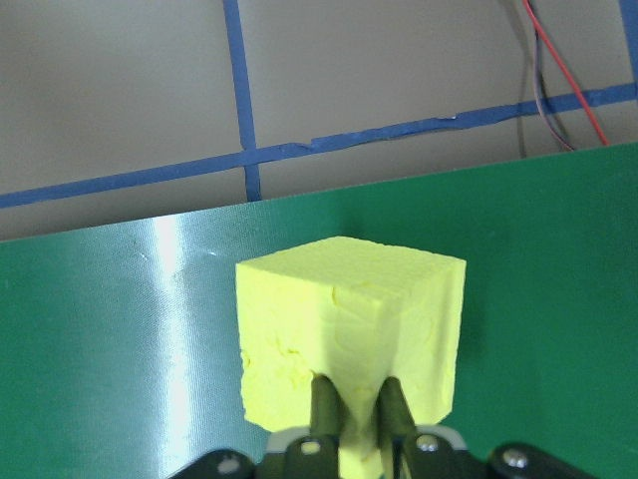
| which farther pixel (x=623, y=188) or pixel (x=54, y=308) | Pixel (x=54, y=308). |
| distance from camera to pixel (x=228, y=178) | 30.2 centimeters. |
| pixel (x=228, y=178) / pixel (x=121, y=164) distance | 7.9 centimeters. |
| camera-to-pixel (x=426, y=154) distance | 28.1 centimeters. |
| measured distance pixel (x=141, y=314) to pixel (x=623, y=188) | 23.3 centimeters. |
